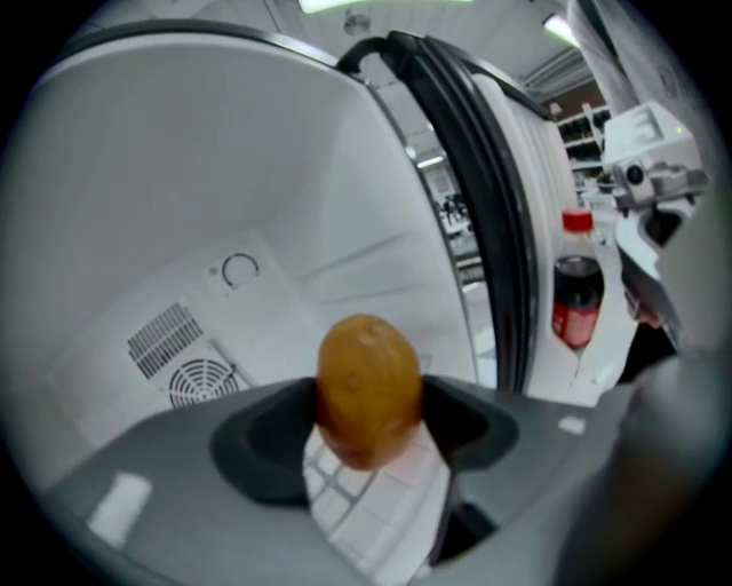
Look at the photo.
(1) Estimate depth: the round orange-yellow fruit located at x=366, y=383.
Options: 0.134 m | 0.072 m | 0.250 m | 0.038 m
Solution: 0.072 m
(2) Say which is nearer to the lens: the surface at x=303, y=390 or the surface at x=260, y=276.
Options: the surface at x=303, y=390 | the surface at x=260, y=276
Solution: the surface at x=303, y=390
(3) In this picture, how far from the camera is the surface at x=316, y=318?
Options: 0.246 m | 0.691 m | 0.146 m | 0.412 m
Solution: 0.246 m
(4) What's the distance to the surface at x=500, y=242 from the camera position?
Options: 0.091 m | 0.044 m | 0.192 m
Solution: 0.091 m
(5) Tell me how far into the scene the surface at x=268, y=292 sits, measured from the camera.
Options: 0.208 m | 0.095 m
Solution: 0.208 m
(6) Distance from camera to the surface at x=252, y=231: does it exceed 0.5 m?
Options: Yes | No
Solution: No
